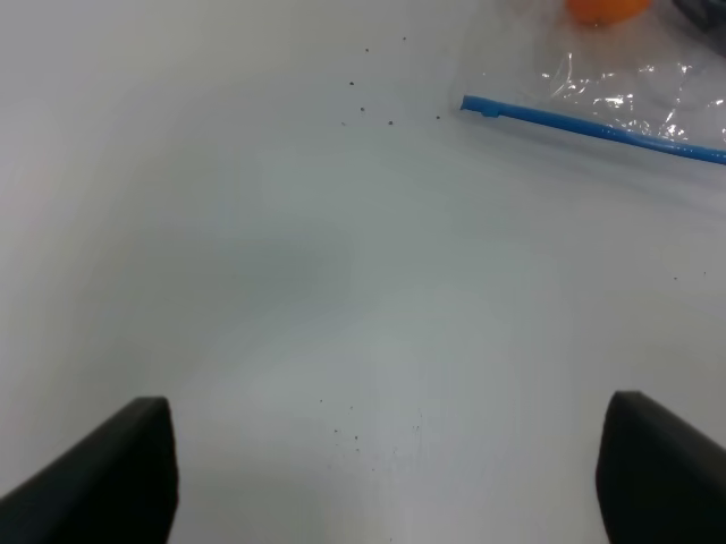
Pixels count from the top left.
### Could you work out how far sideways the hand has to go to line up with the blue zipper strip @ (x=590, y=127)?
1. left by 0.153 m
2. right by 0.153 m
2

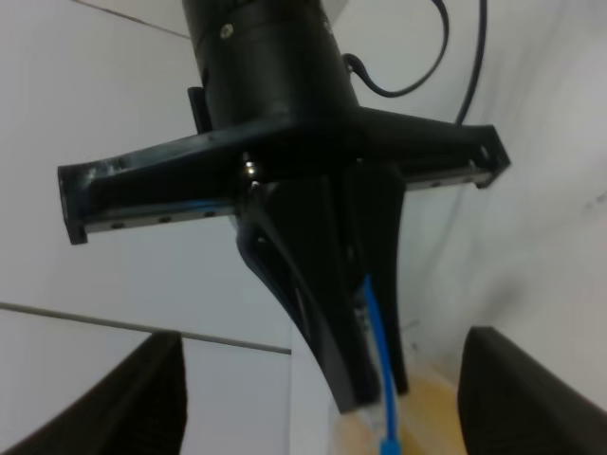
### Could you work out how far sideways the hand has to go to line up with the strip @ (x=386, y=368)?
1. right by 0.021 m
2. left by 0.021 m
1

